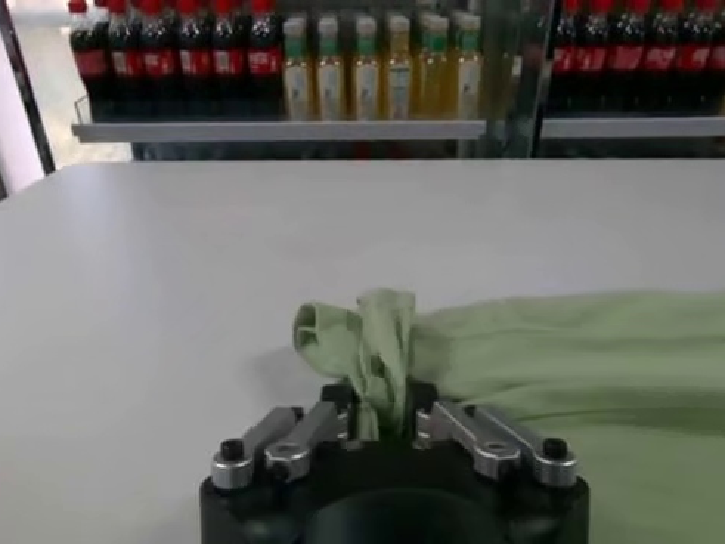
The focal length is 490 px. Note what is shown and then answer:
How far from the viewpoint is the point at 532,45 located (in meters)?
0.899

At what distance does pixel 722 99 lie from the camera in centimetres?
109.4

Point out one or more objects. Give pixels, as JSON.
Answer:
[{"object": "green cloth", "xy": [377, 355]}]

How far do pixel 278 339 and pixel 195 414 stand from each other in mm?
69

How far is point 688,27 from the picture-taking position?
101.4 cm

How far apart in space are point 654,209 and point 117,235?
1.587 ft

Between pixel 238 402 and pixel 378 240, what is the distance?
0.654 ft

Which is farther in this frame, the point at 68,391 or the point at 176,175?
the point at 176,175

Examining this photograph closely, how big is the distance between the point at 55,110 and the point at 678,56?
1786mm

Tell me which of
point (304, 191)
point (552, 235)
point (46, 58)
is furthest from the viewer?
point (46, 58)

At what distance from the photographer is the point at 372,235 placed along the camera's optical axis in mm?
408

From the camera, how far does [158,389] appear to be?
0.823 ft

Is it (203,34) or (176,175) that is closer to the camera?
(176,175)

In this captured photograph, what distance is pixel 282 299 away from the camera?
0.326 meters

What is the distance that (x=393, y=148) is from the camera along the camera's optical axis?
1.277 metres

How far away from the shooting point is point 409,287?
1.121 ft

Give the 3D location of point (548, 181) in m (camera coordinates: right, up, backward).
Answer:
(0.198, 0.096, -0.525)

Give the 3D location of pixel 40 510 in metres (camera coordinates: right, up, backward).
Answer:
(-0.131, -0.097, -0.190)
